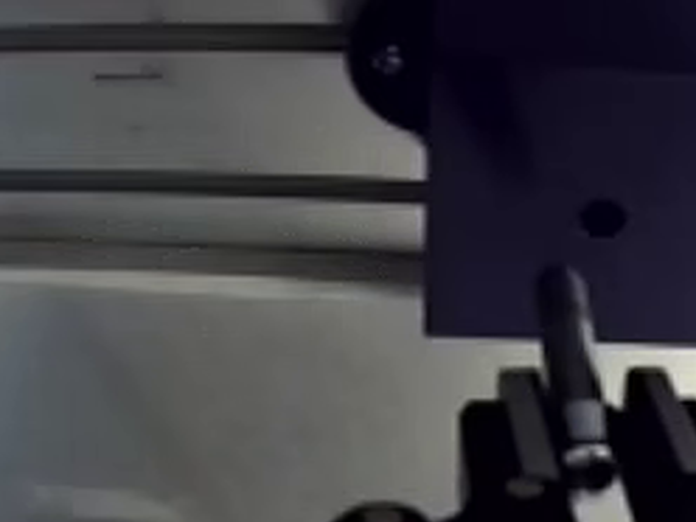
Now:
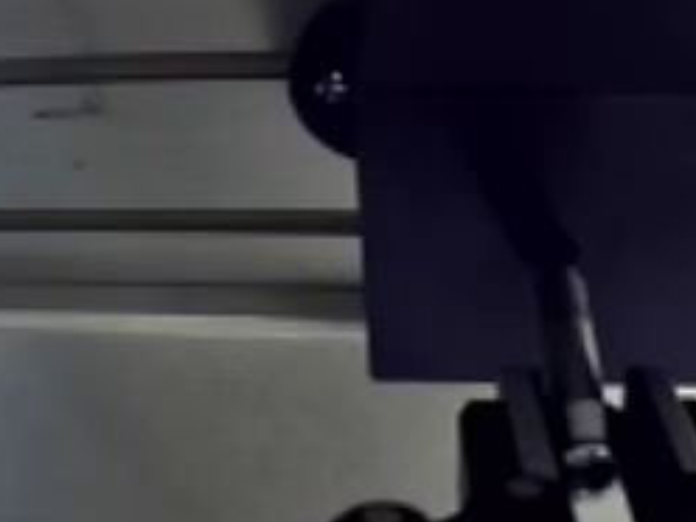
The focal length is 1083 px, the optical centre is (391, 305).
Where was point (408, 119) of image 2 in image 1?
[476, 91]
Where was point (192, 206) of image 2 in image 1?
[242, 171]
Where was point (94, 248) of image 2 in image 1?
[143, 209]
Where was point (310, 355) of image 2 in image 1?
[348, 316]
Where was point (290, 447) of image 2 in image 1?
[322, 407]
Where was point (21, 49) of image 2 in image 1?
[85, 15]
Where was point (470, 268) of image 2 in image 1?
[523, 231]
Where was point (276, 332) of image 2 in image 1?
[317, 294]
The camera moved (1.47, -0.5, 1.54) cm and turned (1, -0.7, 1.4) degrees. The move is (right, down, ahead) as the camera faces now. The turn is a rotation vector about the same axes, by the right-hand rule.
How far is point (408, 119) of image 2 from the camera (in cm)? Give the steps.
Match in image 1: (476, 91)
Lens distortion: small
With the camera's turn undone = (476, 91) rotated by (-1, 0.7, -1.4) degrees = (484, 108)
Disparity in x = 484 - 408 = 76 px
Pixels from centre = 484 - 391 = 93 px
Depth = (focal length * move right - pixels from centre * move ahead) / disparity = (1083 * 1.47 - 93 * 1.54) / 76 = (1592.01 - 143.22) / 76 = 1448.79 / 76 = 19.1 cm
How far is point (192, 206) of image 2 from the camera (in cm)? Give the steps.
Match in image 1: (242, 171)
Lens distortion: small
With the camera's turn undone = (242, 171) rotated by (-1, 0.7, -1.4) degrees = (253, 194)
Disparity in x = 253 - 192 = 61 px
Pixels from centre = 253 - 391 = -138 px
Depth = (focal length * move right - pixels from centre * move ahead) / disparity = (1083 * 1.47 - (-138) * 1.54) / 61 = (1592.01 - (-212.52)) / 61 = 1804.53 / 61 = 29.6 cm
